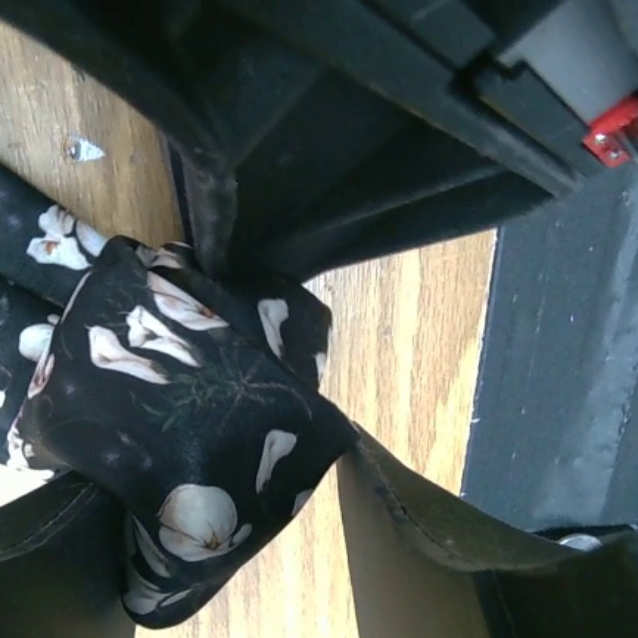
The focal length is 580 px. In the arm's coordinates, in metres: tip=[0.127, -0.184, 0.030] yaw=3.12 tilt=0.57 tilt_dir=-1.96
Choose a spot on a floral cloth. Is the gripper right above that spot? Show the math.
Floral cloth: pixel (61, 376)
Going straight down, the gripper lands at: (244, 433)
Gap right in the image ≈ -0.040 m
Gap up in the image ≈ 0.030 m
Image right, in the arm's axes = (cos(yaw), sin(yaw)) = (cos(3.12), sin(3.12)) = (-1.000, 0.022)
Image up, in the arm's axes = (-sin(yaw), cos(yaw)) = (-0.022, -1.000)
Move = gap right · image right + gap up · image up = -0.040 · (-1.000, 0.022) + 0.030 · (-0.022, -1.000) = (0.039, -0.031) m
Target = tip + move = (0.127, -0.184) + (0.039, -0.031) = (0.166, -0.215) m
Distance to move = √(0.039² + (-0.031)²) = 0.050 m
Lined up (within 0.02 m)? 0.050 ≥ 0.02, so no
